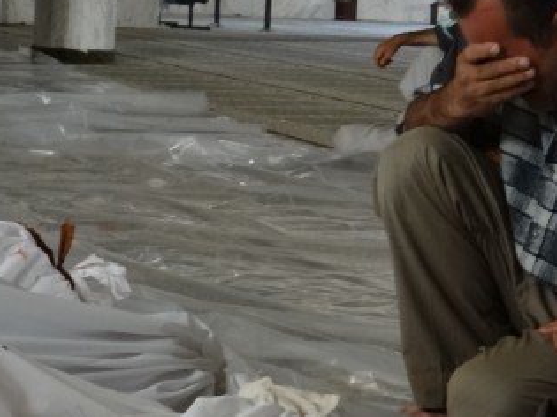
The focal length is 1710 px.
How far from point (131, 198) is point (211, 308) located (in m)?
2.05

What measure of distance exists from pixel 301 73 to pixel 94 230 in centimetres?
828

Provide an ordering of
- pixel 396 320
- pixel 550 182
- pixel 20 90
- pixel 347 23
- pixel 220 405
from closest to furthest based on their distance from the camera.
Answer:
pixel 220 405 → pixel 550 182 → pixel 396 320 → pixel 20 90 → pixel 347 23

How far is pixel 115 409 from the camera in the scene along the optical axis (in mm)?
2356

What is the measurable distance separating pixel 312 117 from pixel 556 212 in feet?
21.3

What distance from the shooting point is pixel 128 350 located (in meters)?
2.86

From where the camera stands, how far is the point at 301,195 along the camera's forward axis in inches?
255

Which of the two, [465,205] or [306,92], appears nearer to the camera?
[465,205]

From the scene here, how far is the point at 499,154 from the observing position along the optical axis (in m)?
3.26

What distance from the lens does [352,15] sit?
26.5m

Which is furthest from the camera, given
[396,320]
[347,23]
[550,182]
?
[347,23]

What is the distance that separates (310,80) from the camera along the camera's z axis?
12866 mm

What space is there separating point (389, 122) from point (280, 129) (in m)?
0.78

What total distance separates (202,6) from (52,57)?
12246mm

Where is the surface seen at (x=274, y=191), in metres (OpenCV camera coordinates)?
(-0.01, -0.06, 6.57)

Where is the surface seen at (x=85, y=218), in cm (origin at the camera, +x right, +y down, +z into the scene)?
(-65, 3, 577)

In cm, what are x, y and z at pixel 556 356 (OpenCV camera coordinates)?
(48, 26, 296)

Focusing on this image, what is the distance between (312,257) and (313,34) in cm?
1618

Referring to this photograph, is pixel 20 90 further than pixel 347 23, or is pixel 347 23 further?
pixel 347 23

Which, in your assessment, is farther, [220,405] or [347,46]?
[347,46]

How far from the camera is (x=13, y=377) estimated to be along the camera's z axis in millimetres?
2196

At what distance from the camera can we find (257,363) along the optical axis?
3.71 metres

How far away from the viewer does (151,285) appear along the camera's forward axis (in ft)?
15.0
